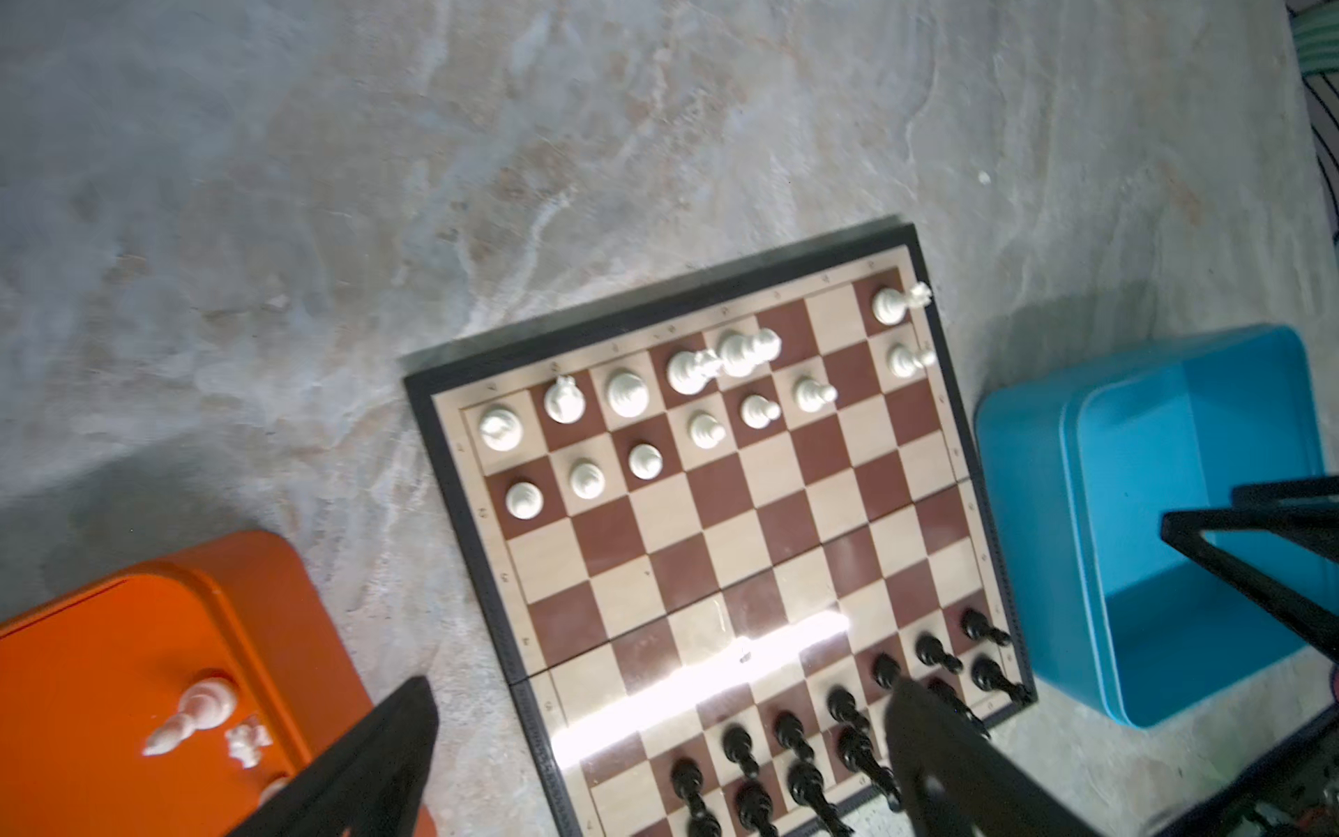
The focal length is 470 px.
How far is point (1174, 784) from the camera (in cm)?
34.2
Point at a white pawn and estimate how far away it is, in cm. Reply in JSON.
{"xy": [760, 411], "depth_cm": 24.7}
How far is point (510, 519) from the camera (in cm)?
22.6
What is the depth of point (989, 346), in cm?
30.5
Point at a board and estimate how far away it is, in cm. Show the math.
Position in the image: (690, 600)
Opposite edges: (494, 640), (980, 478)
Apparent span = sqrt((980 - 494)^2 + (640 - 478)^2) = 512 px
True span ≈ 28.6 cm
Distance from the camera = focal length * true span / apparent span = 470 * 28.6 / 512 = 26.3 cm
